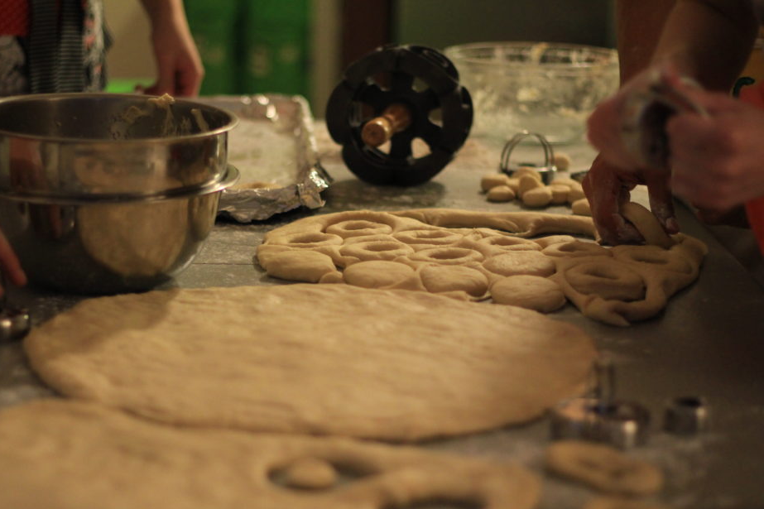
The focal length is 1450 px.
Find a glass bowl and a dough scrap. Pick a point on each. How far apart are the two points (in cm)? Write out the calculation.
Glass bowl: at (533, 85), depth ≈ 187.7 cm
Dough scrap: at (311, 361), depth ≈ 121.5 cm
Gap in the image plane ≈ 42.3 cm
Depth gap = 187.7 - 121.5 = 66.2 cm
Total distance = √(gap in the image plane² + depth gap²) = √(42.3² + 66.2²) = 78.6 cm
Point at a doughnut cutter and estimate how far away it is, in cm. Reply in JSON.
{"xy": [399, 114], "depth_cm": 168.5}
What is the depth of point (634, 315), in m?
1.32
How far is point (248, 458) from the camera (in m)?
1.08
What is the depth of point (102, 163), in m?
1.28
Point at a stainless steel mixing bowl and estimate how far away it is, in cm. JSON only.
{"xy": [103, 235], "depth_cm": 130.3}
